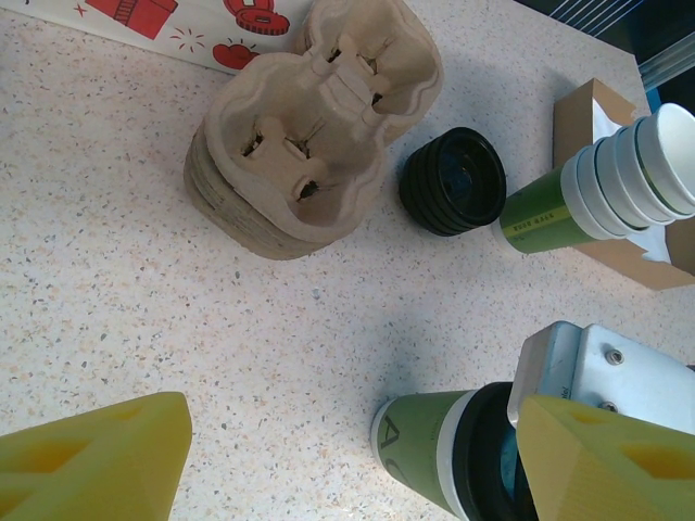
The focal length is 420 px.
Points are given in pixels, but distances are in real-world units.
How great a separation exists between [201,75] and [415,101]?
17.4 centimetres

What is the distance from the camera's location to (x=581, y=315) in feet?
1.603

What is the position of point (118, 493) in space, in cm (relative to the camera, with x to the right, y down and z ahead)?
(-3.7, 3.8, 6.7)

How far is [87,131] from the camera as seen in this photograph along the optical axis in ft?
0.950

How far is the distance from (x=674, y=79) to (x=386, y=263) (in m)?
0.730

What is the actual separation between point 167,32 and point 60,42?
0.073 metres

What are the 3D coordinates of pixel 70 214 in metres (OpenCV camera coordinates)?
(-0.180, -0.030, 0.272)

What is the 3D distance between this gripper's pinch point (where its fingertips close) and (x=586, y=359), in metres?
0.104

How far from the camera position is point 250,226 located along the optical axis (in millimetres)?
244

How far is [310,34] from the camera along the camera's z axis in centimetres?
27.0

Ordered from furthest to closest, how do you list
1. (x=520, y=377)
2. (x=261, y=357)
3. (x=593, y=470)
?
(x=261, y=357) → (x=520, y=377) → (x=593, y=470)

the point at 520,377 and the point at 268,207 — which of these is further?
the point at 268,207

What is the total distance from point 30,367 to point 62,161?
0.133 metres

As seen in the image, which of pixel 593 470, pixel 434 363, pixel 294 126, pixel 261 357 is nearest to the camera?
pixel 593 470

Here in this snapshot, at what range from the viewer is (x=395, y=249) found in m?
0.387

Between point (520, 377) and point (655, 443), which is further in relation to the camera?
point (520, 377)

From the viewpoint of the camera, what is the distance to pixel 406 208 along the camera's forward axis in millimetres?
392

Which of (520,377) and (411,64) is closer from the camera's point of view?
(520,377)

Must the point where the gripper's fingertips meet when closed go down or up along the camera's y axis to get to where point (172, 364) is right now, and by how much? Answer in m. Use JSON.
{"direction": "down", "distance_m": 0.035}

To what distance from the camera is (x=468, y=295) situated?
0.414 metres

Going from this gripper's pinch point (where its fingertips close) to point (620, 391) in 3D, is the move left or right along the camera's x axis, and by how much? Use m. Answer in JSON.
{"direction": "right", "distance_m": 0.096}

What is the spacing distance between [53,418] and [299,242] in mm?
175

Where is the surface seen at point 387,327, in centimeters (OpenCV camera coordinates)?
(3.4, 5.8, 36.2)

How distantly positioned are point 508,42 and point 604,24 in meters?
0.227

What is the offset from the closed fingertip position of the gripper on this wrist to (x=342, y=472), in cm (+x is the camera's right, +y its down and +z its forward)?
(-0.5, 12.4, 21.9)

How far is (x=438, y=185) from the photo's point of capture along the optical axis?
351 mm

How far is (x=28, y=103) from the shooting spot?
277 millimetres
